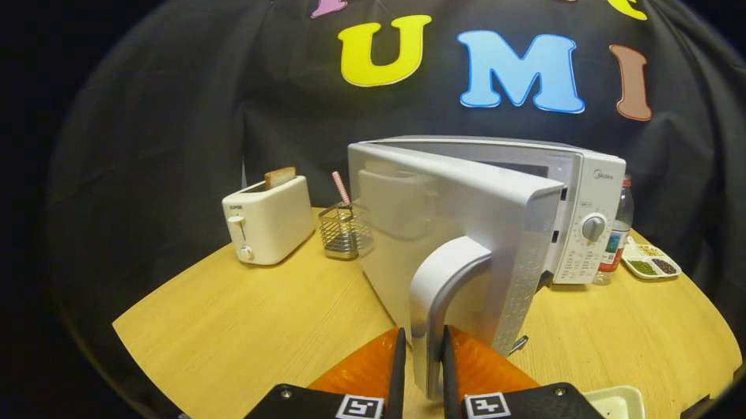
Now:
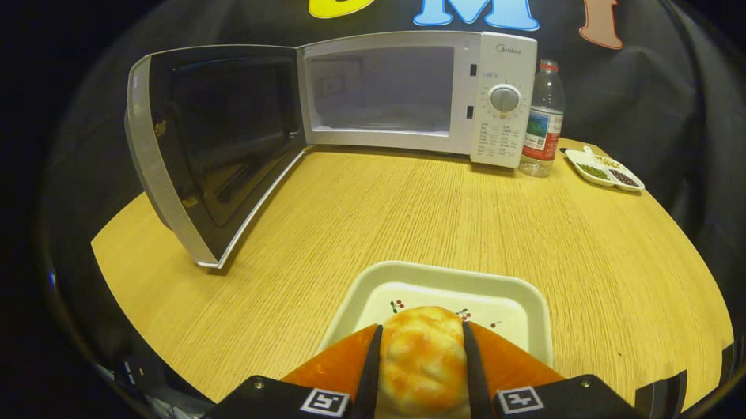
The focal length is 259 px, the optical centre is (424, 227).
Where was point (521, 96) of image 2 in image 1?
[607, 222]
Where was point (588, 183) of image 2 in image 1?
[640, 280]
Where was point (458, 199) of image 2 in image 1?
[555, 326]
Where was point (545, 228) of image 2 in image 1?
[624, 337]
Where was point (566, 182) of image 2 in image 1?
[624, 284]
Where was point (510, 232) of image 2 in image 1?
[603, 348]
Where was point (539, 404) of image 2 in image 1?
on the gripper
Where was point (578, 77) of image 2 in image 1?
hidden
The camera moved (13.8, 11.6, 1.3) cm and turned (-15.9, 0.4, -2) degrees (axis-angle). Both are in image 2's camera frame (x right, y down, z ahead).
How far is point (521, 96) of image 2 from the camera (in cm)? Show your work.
Match in image 1: (607, 222)
Lens distortion: too large to triangulate
Depth by eye ≈ 29.2 cm
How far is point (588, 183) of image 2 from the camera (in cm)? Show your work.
Match in image 1: (640, 280)
Lens distortion: too large to triangulate
Depth by eye ≈ 38.7 cm
